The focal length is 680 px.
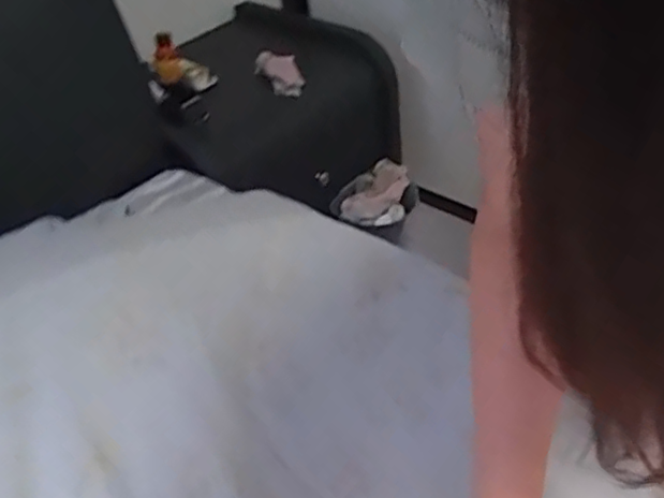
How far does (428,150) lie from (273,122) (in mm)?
358

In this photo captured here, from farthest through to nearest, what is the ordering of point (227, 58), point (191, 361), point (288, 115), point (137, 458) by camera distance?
point (227, 58) → point (288, 115) → point (191, 361) → point (137, 458)

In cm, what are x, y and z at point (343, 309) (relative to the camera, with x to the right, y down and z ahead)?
(1.3, 6.3, 70.9)

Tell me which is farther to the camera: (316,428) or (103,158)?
(103,158)

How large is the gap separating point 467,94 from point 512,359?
1.09 metres

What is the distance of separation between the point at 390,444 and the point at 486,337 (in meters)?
0.18

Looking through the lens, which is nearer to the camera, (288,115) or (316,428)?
(316,428)

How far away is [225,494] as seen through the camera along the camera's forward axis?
52.3 cm

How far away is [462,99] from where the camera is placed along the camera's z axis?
4.663 ft

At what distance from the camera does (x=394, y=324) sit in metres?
0.70

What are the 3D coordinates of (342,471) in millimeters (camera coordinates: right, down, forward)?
(9, 180, 550)

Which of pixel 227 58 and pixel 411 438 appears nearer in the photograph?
pixel 411 438

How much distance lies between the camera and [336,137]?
1.28 metres

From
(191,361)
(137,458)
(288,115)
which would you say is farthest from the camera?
(288,115)

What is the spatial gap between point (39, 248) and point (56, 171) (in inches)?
27.67

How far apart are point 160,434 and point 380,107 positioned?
0.93m

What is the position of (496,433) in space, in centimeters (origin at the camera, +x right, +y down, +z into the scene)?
(10.2, 11.4, 41.7)

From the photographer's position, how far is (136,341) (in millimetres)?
600

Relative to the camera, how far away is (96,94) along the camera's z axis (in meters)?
1.45

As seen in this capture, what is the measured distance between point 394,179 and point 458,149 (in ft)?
0.52

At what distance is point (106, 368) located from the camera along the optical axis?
57.0 cm

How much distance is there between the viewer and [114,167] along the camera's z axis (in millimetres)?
1571

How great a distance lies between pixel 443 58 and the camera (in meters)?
1.43
